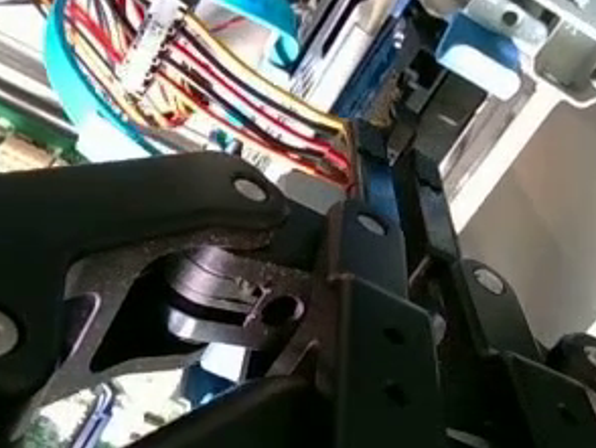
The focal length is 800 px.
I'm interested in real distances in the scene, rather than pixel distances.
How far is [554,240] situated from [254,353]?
159 mm

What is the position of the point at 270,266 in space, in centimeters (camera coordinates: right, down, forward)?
(-0.4, 0.6, 10.8)

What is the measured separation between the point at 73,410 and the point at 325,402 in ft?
1.118

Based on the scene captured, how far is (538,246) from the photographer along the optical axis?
258mm

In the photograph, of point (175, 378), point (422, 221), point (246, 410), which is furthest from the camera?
point (175, 378)

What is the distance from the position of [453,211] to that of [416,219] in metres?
0.044

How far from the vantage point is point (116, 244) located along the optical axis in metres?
0.089

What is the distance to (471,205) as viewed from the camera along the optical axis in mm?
180

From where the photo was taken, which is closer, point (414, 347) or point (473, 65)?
point (414, 347)

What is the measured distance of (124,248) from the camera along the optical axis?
0.091 metres

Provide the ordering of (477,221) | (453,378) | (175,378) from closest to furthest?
(453,378), (477,221), (175,378)

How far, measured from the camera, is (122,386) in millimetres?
385

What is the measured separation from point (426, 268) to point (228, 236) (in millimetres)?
37

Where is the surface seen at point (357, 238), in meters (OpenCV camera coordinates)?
(0.009, 0.002, 0.118)

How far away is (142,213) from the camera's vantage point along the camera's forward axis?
0.312ft

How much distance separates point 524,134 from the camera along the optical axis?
171 mm

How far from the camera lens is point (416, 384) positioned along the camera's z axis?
0.277 ft

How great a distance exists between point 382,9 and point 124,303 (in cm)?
9.8

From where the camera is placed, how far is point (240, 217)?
0.349 ft

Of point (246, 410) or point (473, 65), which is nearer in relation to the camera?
point (246, 410)

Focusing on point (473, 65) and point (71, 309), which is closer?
point (71, 309)

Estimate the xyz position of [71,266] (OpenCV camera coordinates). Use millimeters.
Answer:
(-23, 4, 83)

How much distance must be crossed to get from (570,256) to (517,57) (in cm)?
9.0
